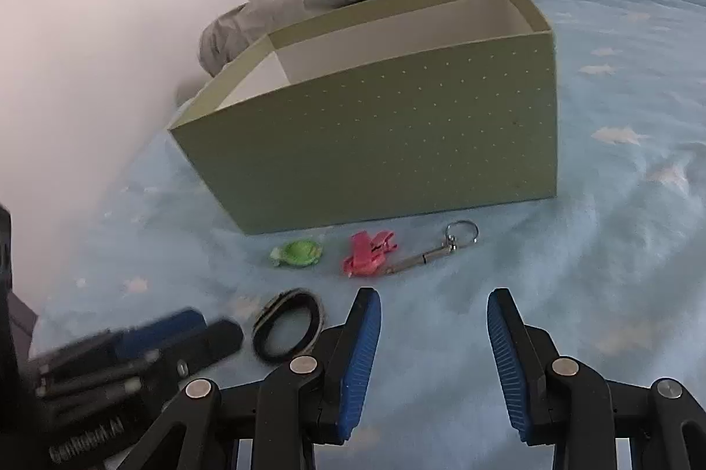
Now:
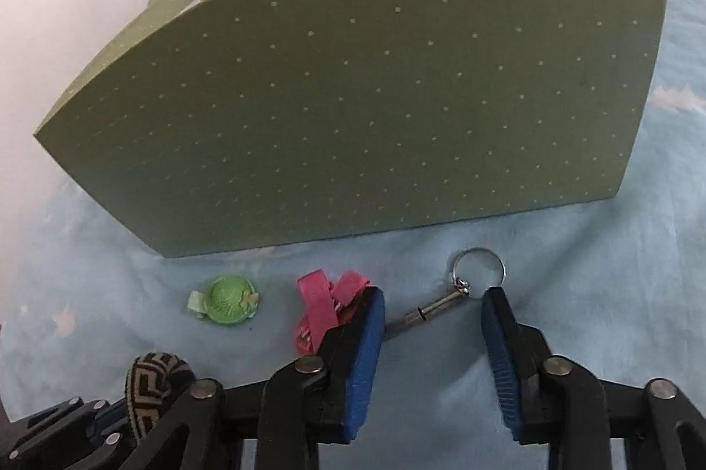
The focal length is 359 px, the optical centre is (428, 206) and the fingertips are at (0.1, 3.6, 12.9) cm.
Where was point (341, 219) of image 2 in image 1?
[378, 208]
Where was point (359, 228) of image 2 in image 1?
[390, 214]
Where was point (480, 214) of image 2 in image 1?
[467, 205]
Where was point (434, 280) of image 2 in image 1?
[434, 239]
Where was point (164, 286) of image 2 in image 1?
[247, 249]
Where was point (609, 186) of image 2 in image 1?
[548, 188]
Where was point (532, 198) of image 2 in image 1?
[499, 195]
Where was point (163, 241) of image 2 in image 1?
[251, 222]
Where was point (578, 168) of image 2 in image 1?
[524, 174]
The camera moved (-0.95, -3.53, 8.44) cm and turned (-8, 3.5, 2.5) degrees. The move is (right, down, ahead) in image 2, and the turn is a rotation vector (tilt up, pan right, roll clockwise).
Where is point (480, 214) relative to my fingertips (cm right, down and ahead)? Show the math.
Same point in image 1: (467, 205)
Lens distortion: small
With the camera's turn undone = (467, 205) rotated by (8, -3.5, -2.5) degrees = (444, 153)
Disparity in y = 153 - 214 = -61 px
Pixels from centre = 153 - 206 = -53 px
Depth = (focal length * move down - pixels from centre * move ahead) / disparity = (359 * (-3.53) - (-53) * 8.44) / (-61) = (-1267.27 - (-447.32)) / (-61) = -819.95 / (-61) = 13.4 cm
Right of the camera = (x - centre x) * depth / focal length = (480 - 428) * 13.4 / 359 = 1.9 cm
Down from the camera = (y - centre y) * depth / focal length = (214 - 206) * 13.4 / 359 = 0.3 cm
Offset = (right, down, depth) - fingertips = (1.9, 0.3, 13.4) - (0.1, 3.6, 12.9) = (1.8, -3.3, 0.5) cm
Between the fingers? no
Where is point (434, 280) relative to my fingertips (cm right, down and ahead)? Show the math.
Same point in image 1: (434, 239)
Lens distortion: small
With the camera's turn undone = (434, 239) rotated by (8, -3.5, -2.5) degrees = (412, 189)
Disparity in y = 189 - 280 = -91 px
Pixels from centre = 189 - 206 = -17 px
Depth = (focal length * move down - pixels from centre * move ahead) / disparity = (359 * (-3.53) - (-17) * 8.44) / (-91) = (-1267.27 - (-143.48)) / (-91) = -1123.79 / (-91) = 12.3 cm
Right of the camera = (x - centre x) * depth / focal length = (434 - 428) * 12.3 / 359 = 0.2 cm
Down from the camera = (y - centre y) * depth / focal length = (280 - 206) * 12.3 / 359 = 2.5 cm
Offset = (right, down, depth) - fingertips = (0.2, 2.5, 12.3) - (0.1, 3.6, 12.9) = (0.1, -1.1, -0.6) cm
Between the fingers? maybe
